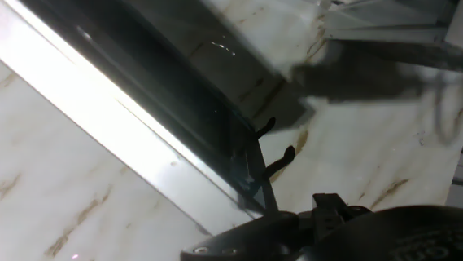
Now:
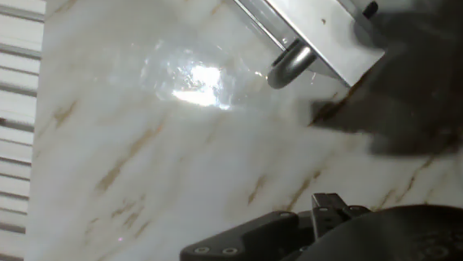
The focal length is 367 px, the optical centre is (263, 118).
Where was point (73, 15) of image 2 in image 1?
[13, 92]
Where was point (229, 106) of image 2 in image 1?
hidden
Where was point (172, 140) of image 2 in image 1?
[119, 208]
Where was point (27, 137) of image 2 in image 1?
out of view
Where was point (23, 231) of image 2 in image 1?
out of view
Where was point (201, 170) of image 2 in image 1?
[148, 235]
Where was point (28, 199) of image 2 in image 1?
out of view
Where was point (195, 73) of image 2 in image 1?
hidden
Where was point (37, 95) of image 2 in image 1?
out of view
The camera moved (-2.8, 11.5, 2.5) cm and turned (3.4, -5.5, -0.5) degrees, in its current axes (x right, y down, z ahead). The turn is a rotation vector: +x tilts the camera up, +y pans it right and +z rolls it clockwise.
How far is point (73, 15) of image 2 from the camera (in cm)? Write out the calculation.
In image 1: (13, 92)
Lens distortion: small
Corrected for the turn = (13, 92) rotated by (-3.4, 5.5, 0.5) degrees = (62, 113)
Disparity in y = 113 - 15 = 98 px
Pixels from centre = 113 - 118 = -5 px
Depth = (focal length * move down - pixels from centre * move ahead) / disparity = (367 * 11.5 - (-5) * 2.5) / 98 = (4220.5 - (-12.5)) / 98 = 4233 / 98 = 43.2 cm
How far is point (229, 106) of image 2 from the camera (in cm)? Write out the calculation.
In image 1: hidden, so can't triangulate
Depth ~ 45.3 cm
